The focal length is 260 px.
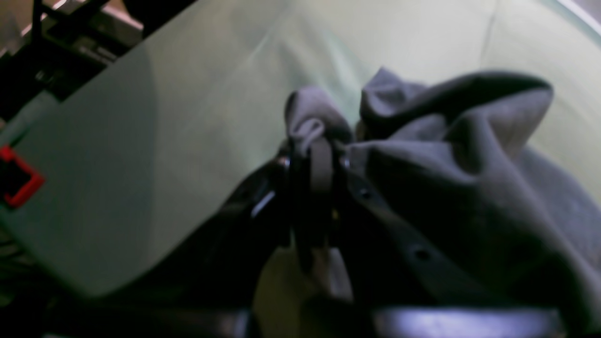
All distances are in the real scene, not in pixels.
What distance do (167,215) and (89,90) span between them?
0.154 metres

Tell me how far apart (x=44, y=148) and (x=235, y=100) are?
0.159 m

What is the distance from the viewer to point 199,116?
0.237 m

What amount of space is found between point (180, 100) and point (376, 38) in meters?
0.242

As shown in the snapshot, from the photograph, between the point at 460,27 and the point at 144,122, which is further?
the point at 460,27

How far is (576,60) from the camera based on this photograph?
344 mm

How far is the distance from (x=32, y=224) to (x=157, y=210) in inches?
3.31

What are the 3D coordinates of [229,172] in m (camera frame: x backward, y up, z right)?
(-0.214, -0.001, -0.063)

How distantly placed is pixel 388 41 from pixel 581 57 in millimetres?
287

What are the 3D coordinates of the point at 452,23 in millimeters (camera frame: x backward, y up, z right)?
(-350, 205, 204)

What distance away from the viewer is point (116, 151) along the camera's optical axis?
21.1 centimetres

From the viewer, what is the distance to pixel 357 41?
31.1 centimetres

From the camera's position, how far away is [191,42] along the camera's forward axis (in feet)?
0.919

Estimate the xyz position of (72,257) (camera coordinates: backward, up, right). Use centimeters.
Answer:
(-17.2, -5.8, -15.9)

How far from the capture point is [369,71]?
289 millimetres

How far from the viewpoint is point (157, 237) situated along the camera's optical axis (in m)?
0.184

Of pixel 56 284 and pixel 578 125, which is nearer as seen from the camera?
pixel 56 284

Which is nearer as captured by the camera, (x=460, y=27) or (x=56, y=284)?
(x=56, y=284)

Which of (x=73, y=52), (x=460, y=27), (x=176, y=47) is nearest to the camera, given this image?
(x=176, y=47)

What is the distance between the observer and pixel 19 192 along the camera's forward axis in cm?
18.2

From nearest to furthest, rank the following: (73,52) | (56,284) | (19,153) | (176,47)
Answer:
1. (56,284)
2. (19,153)
3. (176,47)
4. (73,52)

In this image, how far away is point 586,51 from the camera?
36.0cm

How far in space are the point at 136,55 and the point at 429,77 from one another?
0.321 metres
